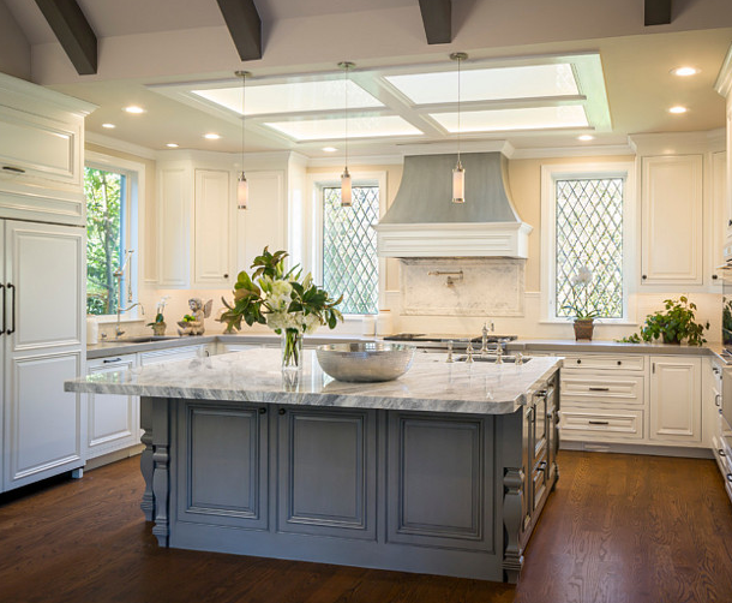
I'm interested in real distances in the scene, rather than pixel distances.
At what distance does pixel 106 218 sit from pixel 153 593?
4034mm

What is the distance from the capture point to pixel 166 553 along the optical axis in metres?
3.65

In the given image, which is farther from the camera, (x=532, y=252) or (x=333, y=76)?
(x=532, y=252)

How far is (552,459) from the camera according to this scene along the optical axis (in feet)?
15.8

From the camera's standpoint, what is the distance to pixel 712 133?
234 inches

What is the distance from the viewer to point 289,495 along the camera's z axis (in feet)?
11.6

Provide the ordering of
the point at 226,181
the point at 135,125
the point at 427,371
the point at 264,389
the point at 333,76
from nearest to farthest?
the point at 264,389, the point at 427,371, the point at 333,76, the point at 135,125, the point at 226,181

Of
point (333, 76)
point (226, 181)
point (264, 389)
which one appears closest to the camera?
point (264, 389)

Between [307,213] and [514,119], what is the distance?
2.29 m

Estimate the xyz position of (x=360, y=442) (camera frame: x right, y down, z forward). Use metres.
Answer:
(-0.02, 0.64, 3.46)

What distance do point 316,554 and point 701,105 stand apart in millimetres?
3892

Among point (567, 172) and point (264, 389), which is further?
point (567, 172)

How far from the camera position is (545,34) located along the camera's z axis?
3958 millimetres

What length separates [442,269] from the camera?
23.0 ft

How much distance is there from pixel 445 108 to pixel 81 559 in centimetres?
353

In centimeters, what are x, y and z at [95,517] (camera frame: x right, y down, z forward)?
(-151, 120, 423)

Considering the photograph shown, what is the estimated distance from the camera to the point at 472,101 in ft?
16.4

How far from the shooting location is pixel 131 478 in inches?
200

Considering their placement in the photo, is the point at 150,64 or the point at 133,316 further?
the point at 133,316

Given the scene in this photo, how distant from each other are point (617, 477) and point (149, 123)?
4.25 metres

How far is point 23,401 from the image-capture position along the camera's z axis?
15.1 feet

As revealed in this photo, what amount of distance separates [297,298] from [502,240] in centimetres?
322

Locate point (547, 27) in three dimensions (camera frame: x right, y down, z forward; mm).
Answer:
(946, -1427, 3960)
